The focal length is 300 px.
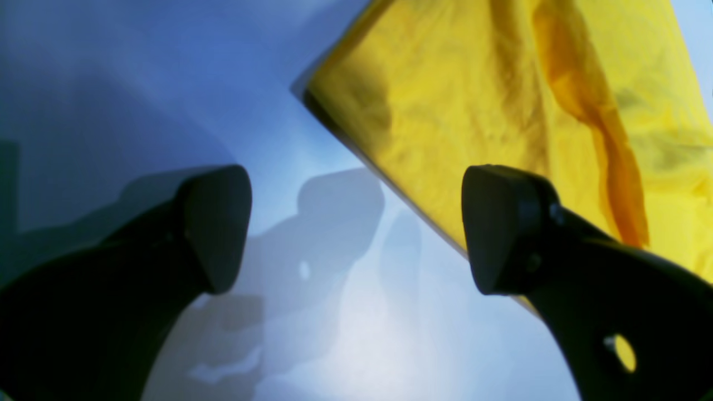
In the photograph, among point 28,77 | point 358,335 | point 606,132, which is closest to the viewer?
point 28,77

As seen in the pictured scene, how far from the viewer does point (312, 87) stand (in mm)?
134

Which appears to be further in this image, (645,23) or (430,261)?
(645,23)

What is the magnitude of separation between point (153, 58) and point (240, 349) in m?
0.115

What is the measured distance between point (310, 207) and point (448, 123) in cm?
9.1

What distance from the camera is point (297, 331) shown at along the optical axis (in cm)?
13.2

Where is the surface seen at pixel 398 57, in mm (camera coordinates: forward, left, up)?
(152, -18, 74)

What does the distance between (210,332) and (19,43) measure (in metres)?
0.115

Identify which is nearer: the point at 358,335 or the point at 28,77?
the point at 28,77

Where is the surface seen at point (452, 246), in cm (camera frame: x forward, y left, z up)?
(17.2, -5.1, -2.4)

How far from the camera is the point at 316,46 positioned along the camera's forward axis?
0.135m

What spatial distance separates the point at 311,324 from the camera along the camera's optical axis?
13.5 centimetres

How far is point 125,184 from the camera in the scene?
10.5cm

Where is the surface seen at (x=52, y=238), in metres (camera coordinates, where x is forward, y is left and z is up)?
(0.097, 0.101, -0.011)

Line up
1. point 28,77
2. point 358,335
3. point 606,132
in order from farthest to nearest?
1. point 606,132
2. point 358,335
3. point 28,77

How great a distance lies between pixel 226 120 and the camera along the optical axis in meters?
0.119

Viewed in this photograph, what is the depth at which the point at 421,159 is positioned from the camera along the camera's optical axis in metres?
0.160

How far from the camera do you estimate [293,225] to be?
0.430 ft

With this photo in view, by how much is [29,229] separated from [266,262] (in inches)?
2.96

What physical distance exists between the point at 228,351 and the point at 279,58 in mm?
122

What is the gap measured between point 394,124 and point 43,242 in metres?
0.142

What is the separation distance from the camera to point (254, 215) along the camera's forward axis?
123 mm

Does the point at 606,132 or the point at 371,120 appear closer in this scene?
the point at 371,120
